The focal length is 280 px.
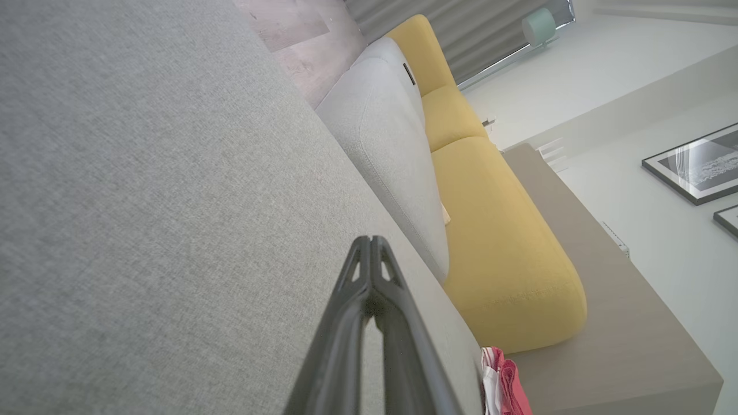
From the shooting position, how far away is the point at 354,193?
0.363 metres

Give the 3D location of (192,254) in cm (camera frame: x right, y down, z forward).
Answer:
(-9.6, 1.9, 15.2)

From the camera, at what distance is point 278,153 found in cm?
25.2

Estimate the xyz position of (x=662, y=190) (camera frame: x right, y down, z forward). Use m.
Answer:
(1.477, -0.149, 1.350)

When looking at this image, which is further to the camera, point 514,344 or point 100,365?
point 514,344

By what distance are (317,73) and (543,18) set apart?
246.1 cm

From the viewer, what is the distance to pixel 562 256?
2.793ft

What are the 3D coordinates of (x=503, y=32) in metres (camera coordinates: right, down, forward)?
(1.516, -2.113, 3.093)

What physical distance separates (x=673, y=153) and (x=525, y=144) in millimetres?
747

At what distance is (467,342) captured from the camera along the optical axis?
0.579 m

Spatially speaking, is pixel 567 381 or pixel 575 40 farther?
pixel 575 40

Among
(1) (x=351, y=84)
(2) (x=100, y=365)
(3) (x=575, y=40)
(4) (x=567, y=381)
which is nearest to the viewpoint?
(2) (x=100, y=365)

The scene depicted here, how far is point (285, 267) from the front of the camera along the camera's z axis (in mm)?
205

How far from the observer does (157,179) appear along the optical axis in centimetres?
15.0

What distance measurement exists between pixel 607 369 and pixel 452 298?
1.563ft

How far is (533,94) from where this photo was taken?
223.9 centimetres

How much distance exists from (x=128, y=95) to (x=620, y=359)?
1.164m

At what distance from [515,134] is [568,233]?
1.033m

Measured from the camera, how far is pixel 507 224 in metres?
0.982

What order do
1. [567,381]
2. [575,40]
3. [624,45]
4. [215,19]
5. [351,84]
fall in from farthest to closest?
[575,40]
[624,45]
[351,84]
[567,381]
[215,19]

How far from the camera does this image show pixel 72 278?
107mm

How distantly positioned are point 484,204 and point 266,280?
1.083 meters
